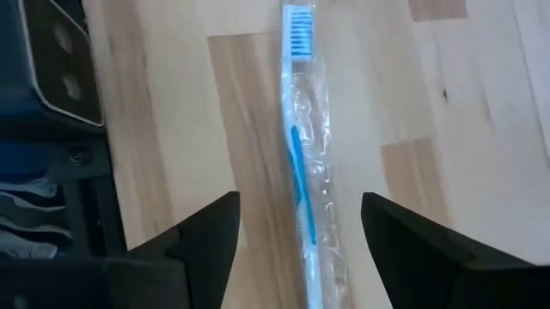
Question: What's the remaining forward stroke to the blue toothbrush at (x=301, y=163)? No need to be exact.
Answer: 4 centimeters

